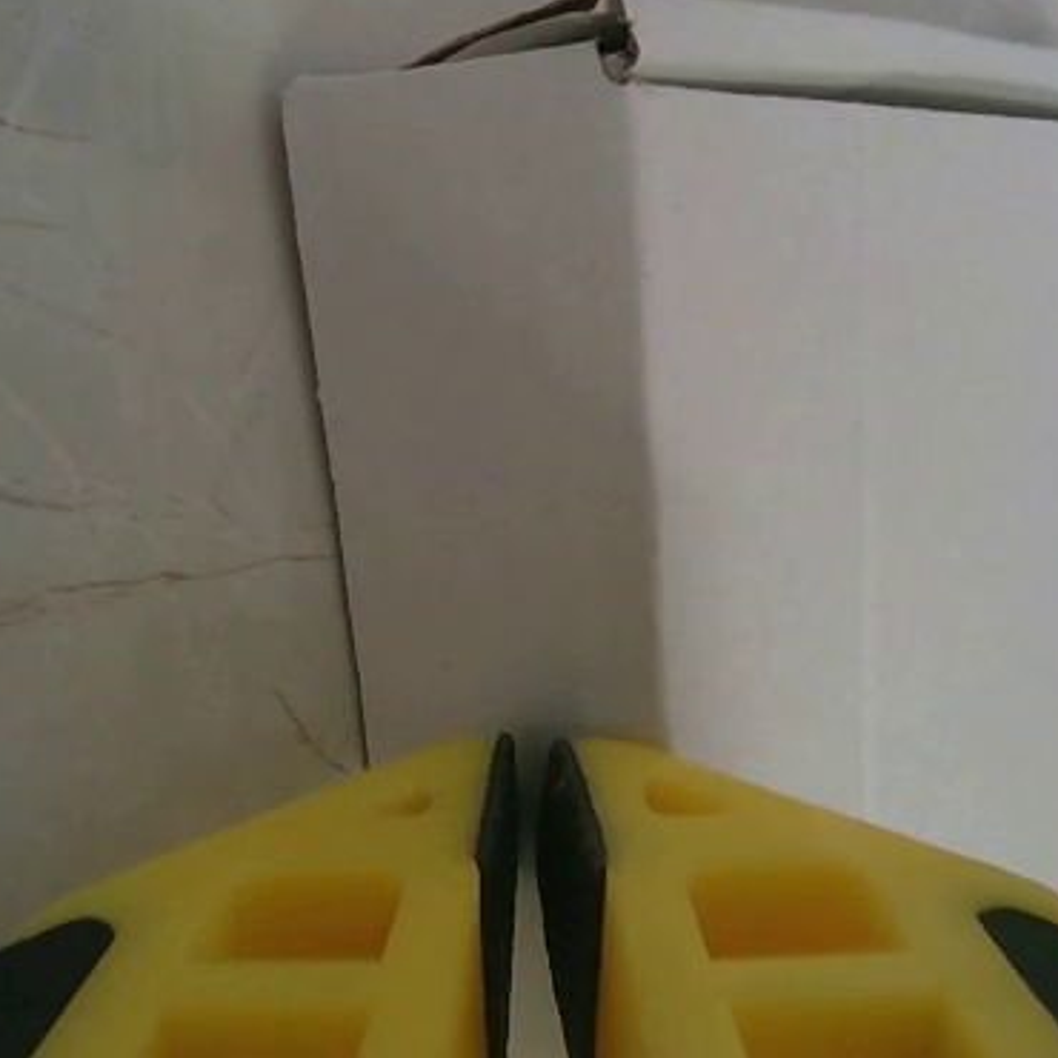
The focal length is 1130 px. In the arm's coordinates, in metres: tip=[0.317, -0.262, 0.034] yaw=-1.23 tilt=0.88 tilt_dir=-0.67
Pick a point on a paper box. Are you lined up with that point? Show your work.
Paper box: pixel (767, 347)
Going straight down, the gripper lands at: (542, 803)
Error right in the picture ≈ 0.017 m
Error up in the picture ≈ 0.038 m
Picture right, in the arm's axes = (cos(yaw), sin(yaw)) = (cos(-1.23), sin(-1.23)) = (0.334, -0.942)
Picture up, in the arm's axes = (-sin(yaw), cos(yaw)) = (0.942, 0.334)
Move = error right × picture right + error up × picture up = 0.017 × (0.334, -0.942) + 0.038 × (0.942, 0.334) = (0.041, -0.003) m
New position = tip + move = (0.317, -0.262) + (0.041, -0.003) = (0.358, -0.265) m
Distance to move = √(0.041² + (-0.003)²) = 0.041 m
Lined up (within 0.02 m)? 0.041 ≥ 0.02, so no
